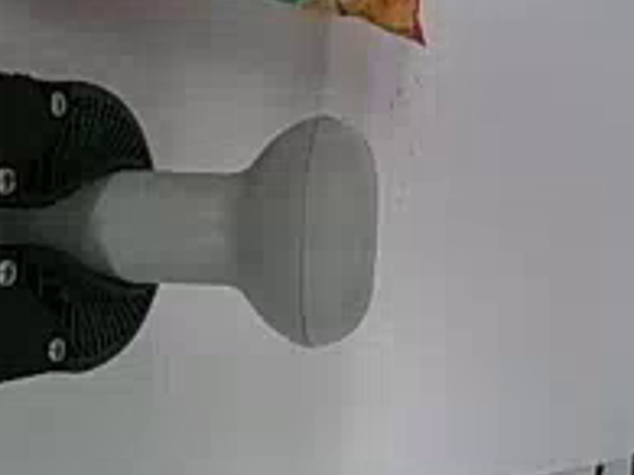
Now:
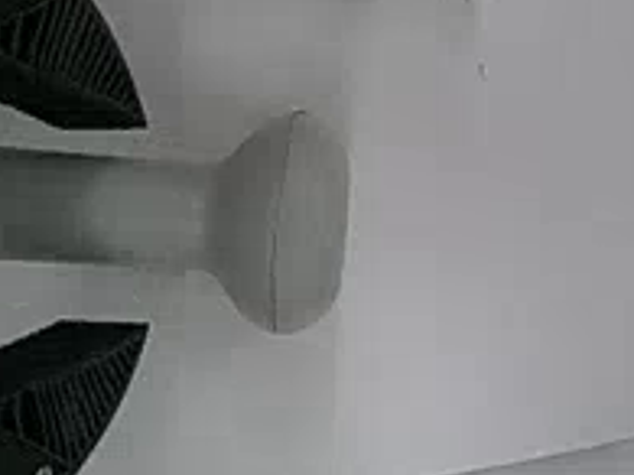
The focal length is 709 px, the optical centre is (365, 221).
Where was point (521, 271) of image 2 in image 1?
[447, 330]
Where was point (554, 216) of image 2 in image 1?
[476, 281]
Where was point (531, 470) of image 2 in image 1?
out of view
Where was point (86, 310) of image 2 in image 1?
hidden
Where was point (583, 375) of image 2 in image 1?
[502, 420]
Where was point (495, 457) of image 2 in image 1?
out of view
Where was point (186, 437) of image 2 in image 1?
out of view
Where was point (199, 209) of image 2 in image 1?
moved
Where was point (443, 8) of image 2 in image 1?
[380, 107]
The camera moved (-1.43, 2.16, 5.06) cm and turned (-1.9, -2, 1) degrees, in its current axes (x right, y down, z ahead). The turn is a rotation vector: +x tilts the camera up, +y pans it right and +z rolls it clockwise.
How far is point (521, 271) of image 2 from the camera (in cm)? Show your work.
In image 1: (447, 330)
Lens distortion: small
With the camera's turn undone = (447, 330) rotated by (1.9, 2, -1) degrees = (473, 305)
Shift in x = 473 - 521 = -48 px
Pixels from centre = 473 - 365 = 108 px
Depth = (focal length · move right - pixels from centre · move ahead) / shift = (709 · (-1.43) - 108 · 5.06) / (-48) = (-1013.87 - 546.48) / (-48) = -1560.35 / (-48) = 32.5 cm
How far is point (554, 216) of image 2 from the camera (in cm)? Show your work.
In image 1: (476, 281)
Lens distortion: small
With the camera's turn undone = (476, 281) rotated by (1.9, 2, -1) degrees = (502, 256)
Shift in x = 502 - 554 = -52 px
Pixels from centre = 502 - 365 = 137 px
Depth = (focal length · move right - pixels from centre · move ahead) / shift = (709 · (-1.43) - 137 · 5.06) / (-52) = (-1013.87 - 693.22) / (-52) = -1707.09 / (-52) = 32.8 cm
